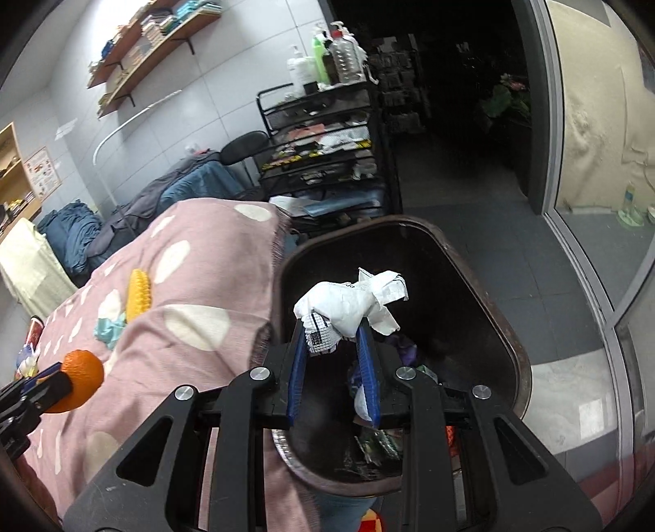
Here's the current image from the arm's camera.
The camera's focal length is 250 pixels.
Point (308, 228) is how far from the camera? 72.2 cm
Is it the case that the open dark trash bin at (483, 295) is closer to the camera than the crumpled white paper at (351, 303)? No
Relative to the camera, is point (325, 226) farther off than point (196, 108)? No
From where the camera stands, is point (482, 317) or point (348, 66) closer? Point (482, 317)
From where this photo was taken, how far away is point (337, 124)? 65.0 cm
